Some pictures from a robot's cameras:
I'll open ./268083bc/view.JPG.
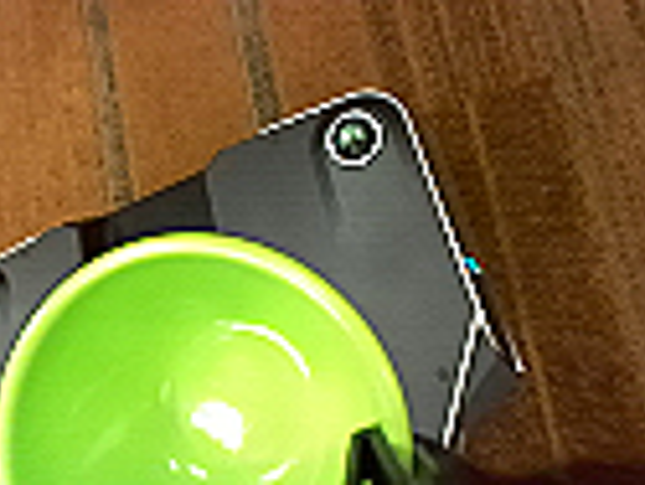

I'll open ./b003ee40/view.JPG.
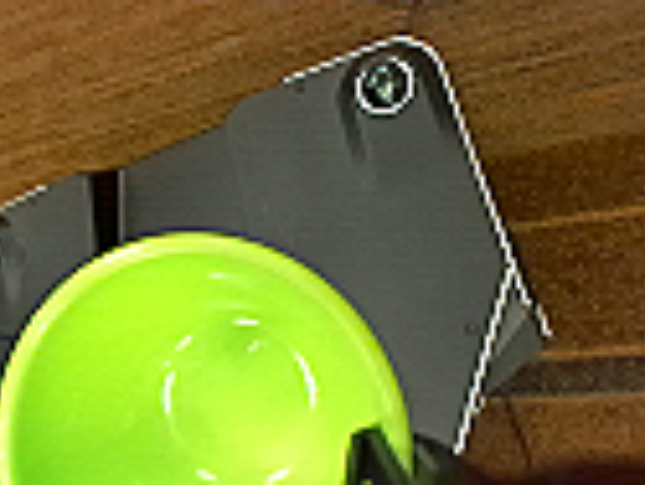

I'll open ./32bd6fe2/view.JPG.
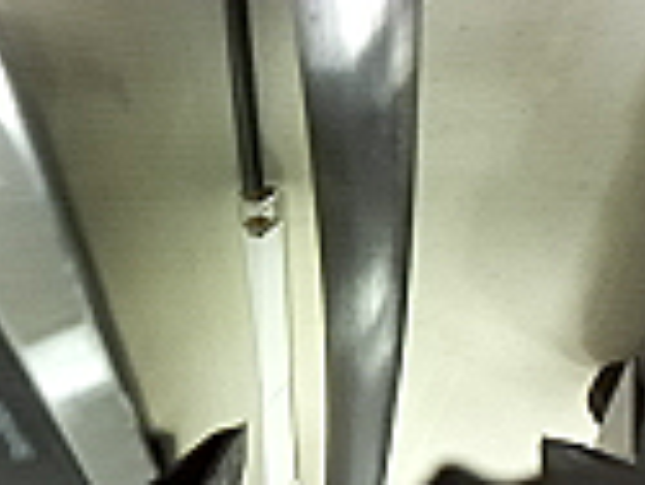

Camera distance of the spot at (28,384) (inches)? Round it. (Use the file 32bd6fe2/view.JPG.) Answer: about 7 inches
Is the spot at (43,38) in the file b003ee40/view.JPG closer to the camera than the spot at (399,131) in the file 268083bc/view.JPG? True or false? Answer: false
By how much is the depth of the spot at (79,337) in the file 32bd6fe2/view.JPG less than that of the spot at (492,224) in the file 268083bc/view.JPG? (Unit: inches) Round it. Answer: 19 inches
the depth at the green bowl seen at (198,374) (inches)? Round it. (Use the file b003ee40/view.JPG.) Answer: about 7 inches
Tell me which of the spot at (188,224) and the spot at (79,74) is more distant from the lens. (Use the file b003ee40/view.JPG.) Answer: the spot at (79,74)
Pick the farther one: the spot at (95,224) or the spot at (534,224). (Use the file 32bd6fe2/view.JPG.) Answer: the spot at (534,224)
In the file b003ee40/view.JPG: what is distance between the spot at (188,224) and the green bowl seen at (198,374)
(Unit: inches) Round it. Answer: about 16 inches
